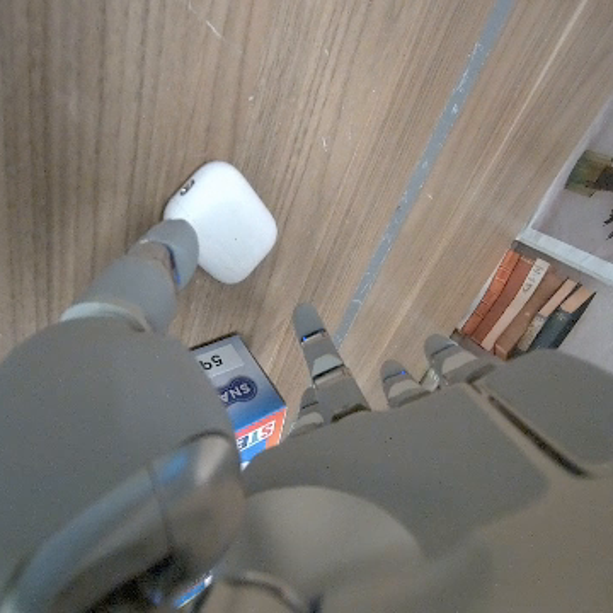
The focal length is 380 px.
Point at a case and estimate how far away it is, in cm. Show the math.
Position in the image: (222, 222)
Endpoints: (189, 180), (256, 264)
Span in the image = √((256 - 189)² + (264 - 180)²) = 107 px
Physical span ≈ 5.2 cm
Depth = focal length × physical span / span in the image = 380 × 5.2 / 107 = 18.5 cm
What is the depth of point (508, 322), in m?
0.493
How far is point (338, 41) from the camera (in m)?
0.183
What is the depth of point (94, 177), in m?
0.154
